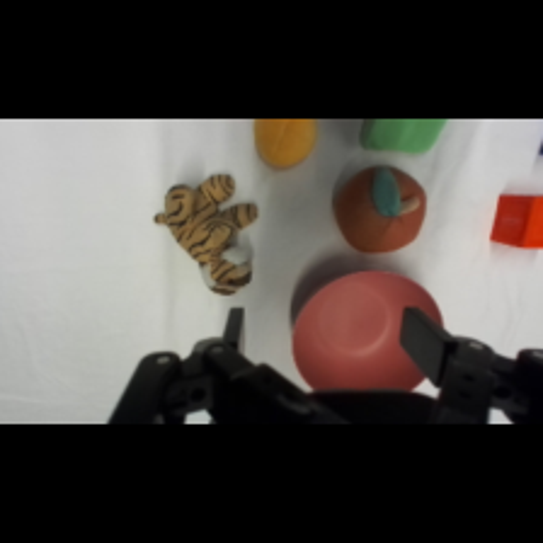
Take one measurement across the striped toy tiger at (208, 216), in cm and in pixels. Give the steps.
Real span: about 11.6 cm
Opposite edges: (182, 184), (251, 269)
Span in the image = sqrt((251 - 182)^2 + (269 - 184)^2) = 109 px
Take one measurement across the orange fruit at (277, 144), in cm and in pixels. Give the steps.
Real span: about 6.0 cm
Opposite edges: (255, 144), (313, 144)
Span in the image = 313 - 255 = 58 px
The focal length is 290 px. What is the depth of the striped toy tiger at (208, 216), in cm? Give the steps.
Depth = focal length * real span / span in the image = 290 * 11.6 / 109 = 30.9 cm
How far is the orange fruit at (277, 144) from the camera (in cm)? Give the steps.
Depth = focal length * real span / span in the image = 290 * 6.0 / 58 = 30.0 cm
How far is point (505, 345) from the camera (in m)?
0.413
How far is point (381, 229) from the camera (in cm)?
30.3
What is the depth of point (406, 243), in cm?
32.1
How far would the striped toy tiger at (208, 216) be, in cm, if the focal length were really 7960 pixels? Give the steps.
Depth = focal length * real span / span in the image = 7960 * 11.6 / 109 = 847.1 cm
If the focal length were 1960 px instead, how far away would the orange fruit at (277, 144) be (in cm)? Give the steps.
Depth = focal length * real span / span in the image = 1960 * 6.0 / 58 = 202.8 cm
